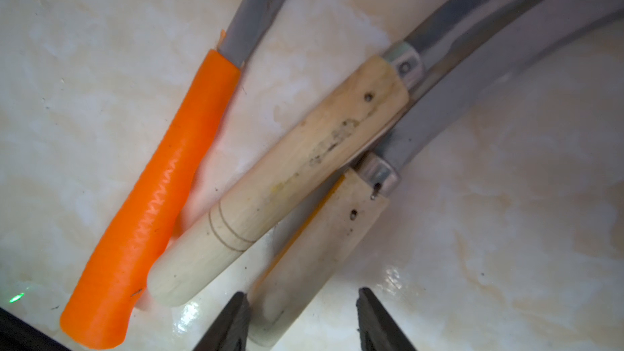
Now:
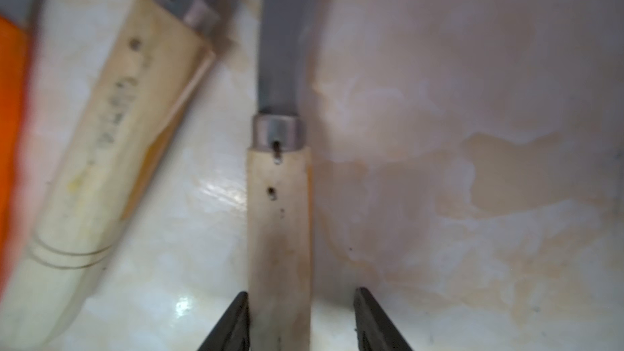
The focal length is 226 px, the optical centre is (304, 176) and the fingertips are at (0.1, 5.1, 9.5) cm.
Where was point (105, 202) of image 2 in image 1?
[287, 206]
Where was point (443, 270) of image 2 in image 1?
[572, 304]
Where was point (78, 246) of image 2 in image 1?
[251, 234]
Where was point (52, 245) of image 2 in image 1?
[235, 229]
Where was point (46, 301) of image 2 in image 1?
[205, 272]
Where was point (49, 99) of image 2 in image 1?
[236, 122]
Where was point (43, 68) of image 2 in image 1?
[240, 98]
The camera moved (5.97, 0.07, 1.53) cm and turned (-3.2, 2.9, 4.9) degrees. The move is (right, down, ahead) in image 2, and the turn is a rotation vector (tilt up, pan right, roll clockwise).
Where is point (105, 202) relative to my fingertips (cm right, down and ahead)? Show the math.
Match in image 1: (287, 206)
Lens distortion: small
With the camera's turn undone = (287, 206) rotated by (3.2, -2.9, -4.9) degrees = (278, 195)
Shift in x = 278 - 105 = 173 px
Pixels from centre = 278 - 304 = -26 px
Depth = (focal length * move right - pixels from centre * move ahead) / shift = (226 * 5.97 - (-26) * 1.53) / 173 = (1349.22 - (-39.78)) / 173 = 1389 / 173 = 8.0 cm
Right of the camera = (x - centre x) * depth / focal length = (105 - 304) * 8.0 / 226 = -7.0 cm
Down from the camera = (y - centre y) * depth / focal length = (202 - 176) * 8.0 / 226 = 0.9 cm
Offset = (right, down, depth) - fingertips = (-7.0, 0.9, 8.0) - (0.1, 5.1, 9.5) = (-7.1, -4.2, -1.5) cm
Between the fingers? no
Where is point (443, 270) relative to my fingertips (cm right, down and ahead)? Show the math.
Match in image 1: (572, 304)
Lens distortion: small
With the camera's turn undone = (572, 304) rotated by (3.2, -2.9, -4.9) degrees = (548, 261)
Shift in x = 548 - 443 = 105 px
Pixels from centre = 548 - 304 = 244 px
Depth = (focal length * move right - pixels from centre * move ahead) / shift = (226 * 5.97 - 244 * 1.53) / 105 = (1349.22 - 373.32) / 105 = 975.9 / 105 = 9.3 cm
Right of the camera ~ 5.7 cm
Down from the camera ~ 3.6 cm
Offset = (right, down, depth) - fingertips = (5.7, 3.6, 9.3) - (0.1, 5.1, 9.5) = (5.6, -1.5, -0.2) cm
Between the fingers? no
